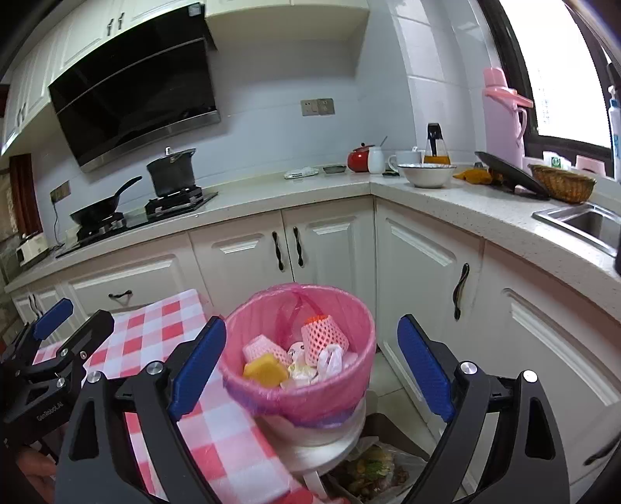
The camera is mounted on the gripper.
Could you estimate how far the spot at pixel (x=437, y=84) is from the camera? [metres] 0.664 m
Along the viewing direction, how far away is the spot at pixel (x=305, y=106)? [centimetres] 107.7 cm
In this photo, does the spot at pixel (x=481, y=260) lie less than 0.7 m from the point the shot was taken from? Yes
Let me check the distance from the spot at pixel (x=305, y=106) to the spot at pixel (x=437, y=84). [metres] 0.679 m
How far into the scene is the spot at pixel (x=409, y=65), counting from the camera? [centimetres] 62.5 cm
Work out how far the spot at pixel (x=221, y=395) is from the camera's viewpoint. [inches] 11.9 in
